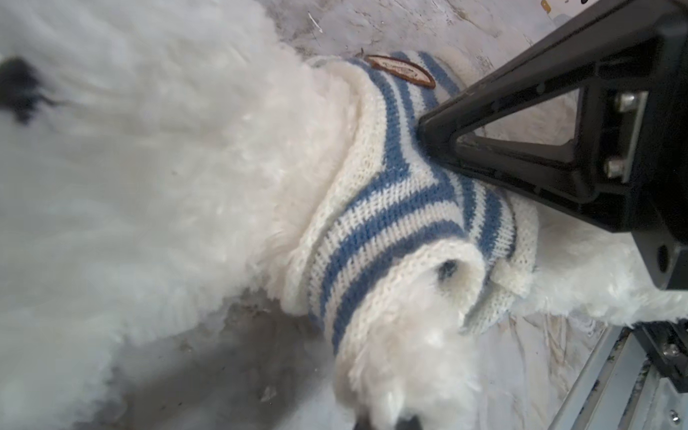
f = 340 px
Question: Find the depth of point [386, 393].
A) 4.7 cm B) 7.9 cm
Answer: B

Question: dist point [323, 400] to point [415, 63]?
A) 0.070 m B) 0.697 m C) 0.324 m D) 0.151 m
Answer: D

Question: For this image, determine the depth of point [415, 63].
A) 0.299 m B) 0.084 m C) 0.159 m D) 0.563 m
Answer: C

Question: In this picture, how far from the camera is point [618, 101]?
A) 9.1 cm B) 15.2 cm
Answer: A

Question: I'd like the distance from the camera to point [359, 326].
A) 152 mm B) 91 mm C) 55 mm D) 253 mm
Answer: B

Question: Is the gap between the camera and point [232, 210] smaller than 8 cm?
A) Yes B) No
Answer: B

